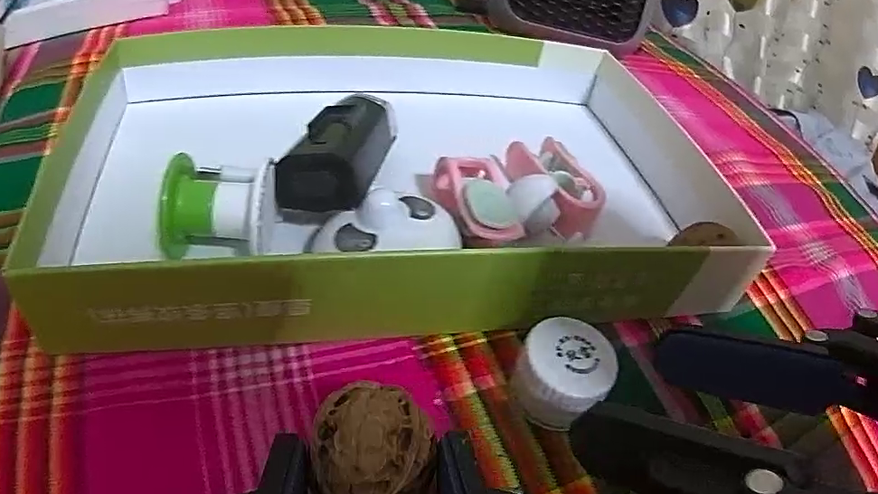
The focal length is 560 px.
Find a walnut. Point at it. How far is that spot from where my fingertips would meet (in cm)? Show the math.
Where the fingertips would meet: at (369, 450), depth: about 13.1 cm
Walnut: at (372, 452), depth: about 10.8 cm
Forward = object depth - fingertip depth = 10.8 - 13.1 = -2.3 cm
Right of the fingertips: about 0.1 cm
Down from the fingertips: about -0.6 cm
Straight-line distance = sqrt(forward^2 + right^2 + down^2) = sqrt((-2.3)^2 + 0.1^2 + (-0.6)^2) = 2.4 cm
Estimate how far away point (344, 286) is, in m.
0.139
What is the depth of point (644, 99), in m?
0.223
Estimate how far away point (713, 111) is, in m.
0.313
